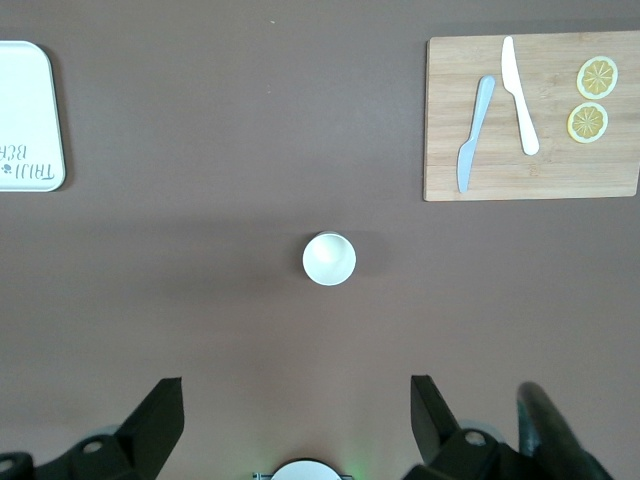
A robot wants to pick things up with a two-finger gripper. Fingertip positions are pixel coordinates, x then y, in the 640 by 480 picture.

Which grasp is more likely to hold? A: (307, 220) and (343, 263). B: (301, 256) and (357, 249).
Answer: B

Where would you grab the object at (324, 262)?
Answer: [[300, 257], [358, 254]]

